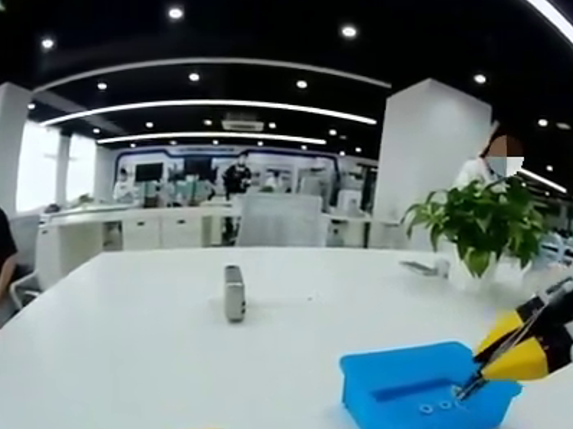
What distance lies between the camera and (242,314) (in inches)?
19.24

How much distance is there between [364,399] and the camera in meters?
0.21

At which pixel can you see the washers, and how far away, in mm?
(445, 406), 248 mm

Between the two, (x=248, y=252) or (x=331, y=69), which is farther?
(x=331, y=69)

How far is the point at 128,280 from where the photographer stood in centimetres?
69.9

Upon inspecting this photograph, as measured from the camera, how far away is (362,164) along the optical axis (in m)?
5.13

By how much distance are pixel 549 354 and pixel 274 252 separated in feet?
3.17

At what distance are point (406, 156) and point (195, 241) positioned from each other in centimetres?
238.0

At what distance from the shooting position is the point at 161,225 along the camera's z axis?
2.50 metres

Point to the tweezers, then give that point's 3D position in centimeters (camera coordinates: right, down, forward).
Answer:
(475,379), at (13.1, 11.3, 15.9)

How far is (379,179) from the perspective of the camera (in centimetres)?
376.6

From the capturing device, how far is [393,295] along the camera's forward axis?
2.101 feet

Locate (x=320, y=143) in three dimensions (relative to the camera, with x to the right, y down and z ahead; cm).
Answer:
(53.6, -125.4, 519.2)

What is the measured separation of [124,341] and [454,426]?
45.3 cm

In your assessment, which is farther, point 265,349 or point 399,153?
point 399,153

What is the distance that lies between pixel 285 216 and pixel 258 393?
4.813 ft

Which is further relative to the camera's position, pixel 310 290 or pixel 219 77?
pixel 219 77

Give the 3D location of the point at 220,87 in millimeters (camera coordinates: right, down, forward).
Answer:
(-1104, -2024, 4421)

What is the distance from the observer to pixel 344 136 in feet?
16.87
